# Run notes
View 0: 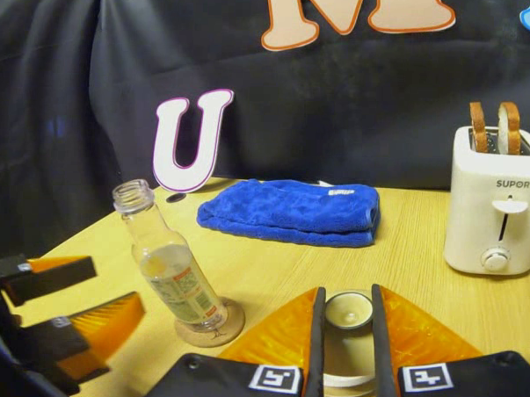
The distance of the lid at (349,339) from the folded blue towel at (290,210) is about 0.377 m.
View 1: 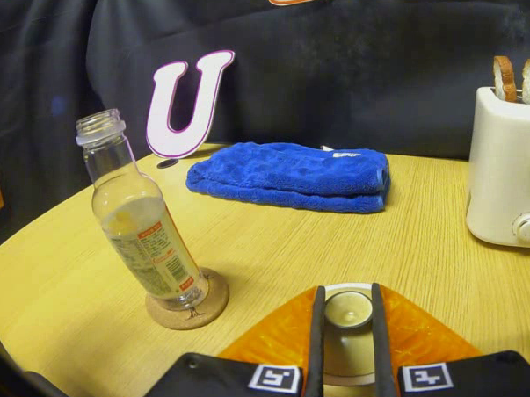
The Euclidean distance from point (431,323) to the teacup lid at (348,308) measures 0.044 m.
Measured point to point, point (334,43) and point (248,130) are 0.315 m apart.
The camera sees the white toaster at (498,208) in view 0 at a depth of 0.199 m.
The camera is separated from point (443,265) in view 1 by 0.227 m.
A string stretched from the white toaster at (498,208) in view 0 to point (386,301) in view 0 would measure 0.184 m.
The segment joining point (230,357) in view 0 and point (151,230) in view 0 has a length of 0.173 m.
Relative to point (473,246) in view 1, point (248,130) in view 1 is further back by 0.437 m.
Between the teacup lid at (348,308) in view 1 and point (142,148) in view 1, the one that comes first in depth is the teacup lid at (348,308) in view 1.
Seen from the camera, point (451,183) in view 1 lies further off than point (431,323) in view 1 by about 0.263 m.
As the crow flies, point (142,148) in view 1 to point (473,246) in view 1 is 0.905 m.
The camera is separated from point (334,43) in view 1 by 0.433 m.
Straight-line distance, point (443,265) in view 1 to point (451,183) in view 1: 0.197 m.
